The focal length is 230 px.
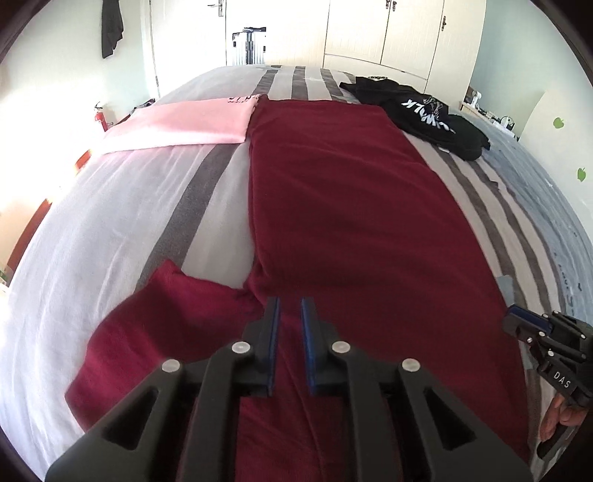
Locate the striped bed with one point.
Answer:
[93,223]

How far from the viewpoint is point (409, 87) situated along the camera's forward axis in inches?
20.07

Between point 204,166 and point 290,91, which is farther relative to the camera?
point 290,91

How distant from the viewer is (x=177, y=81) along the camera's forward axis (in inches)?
63.92

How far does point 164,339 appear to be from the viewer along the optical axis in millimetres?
127

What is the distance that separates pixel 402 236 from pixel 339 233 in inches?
2.64

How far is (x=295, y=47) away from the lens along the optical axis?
3.571 ft

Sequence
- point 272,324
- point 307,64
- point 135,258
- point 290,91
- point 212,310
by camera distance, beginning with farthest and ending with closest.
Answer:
point 307,64, point 290,91, point 135,258, point 212,310, point 272,324

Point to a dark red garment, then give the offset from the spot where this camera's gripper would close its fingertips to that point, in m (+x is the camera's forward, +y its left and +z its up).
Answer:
(334, 204), offset (0.092, -0.043, 0.075)

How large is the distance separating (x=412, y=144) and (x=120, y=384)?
506 millimetres

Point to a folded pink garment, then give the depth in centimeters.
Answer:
(176,126), 30.5 centimeters

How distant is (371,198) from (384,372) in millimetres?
203

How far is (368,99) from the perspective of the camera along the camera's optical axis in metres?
0.467

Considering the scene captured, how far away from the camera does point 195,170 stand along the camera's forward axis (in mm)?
270

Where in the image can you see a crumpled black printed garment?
(427, 111)

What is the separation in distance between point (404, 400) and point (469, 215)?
31.5 centimetres

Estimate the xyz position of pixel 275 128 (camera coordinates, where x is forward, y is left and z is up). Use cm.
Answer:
(32.0, 2.4, 17.8)

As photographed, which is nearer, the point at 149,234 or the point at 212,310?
the point at 212,310

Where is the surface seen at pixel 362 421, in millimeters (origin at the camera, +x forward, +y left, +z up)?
(43, -18, -45)

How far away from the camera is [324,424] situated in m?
0.108

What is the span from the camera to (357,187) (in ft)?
0.803
